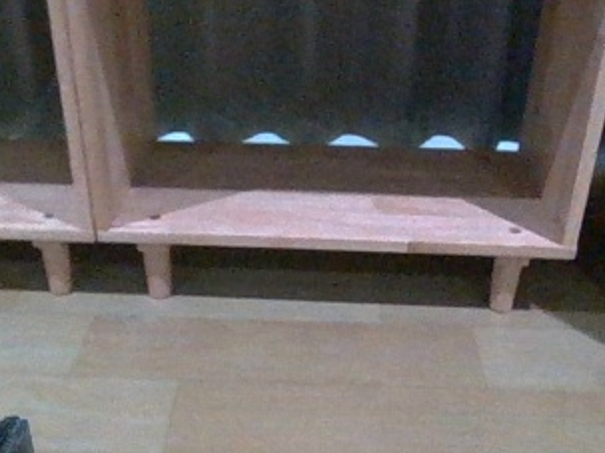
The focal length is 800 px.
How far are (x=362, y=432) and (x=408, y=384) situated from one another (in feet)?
0.321

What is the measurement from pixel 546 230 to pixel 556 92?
179 mm

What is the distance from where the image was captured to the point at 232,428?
855mm

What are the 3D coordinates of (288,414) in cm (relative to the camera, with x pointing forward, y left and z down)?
(87.5, 1.6, 20.9)

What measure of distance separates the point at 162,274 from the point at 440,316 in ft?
1.208

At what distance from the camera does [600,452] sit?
0.835 meters

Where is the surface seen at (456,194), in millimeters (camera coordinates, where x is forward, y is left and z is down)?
(1115, -213, -44)

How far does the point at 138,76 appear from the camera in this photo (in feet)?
3.703

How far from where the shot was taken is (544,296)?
1064 millimetres

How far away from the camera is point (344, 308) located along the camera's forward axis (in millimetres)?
1040

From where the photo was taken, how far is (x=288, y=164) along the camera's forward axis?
1.189 meters

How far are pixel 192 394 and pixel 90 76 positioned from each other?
0.393m

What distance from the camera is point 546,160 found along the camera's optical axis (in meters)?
1.073

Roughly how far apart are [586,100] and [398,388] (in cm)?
40.7

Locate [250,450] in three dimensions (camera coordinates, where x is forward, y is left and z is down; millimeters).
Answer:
(828, 55, 236)

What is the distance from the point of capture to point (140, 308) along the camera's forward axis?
1037 mm

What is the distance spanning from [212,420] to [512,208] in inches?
19.65

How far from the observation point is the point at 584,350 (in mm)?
975
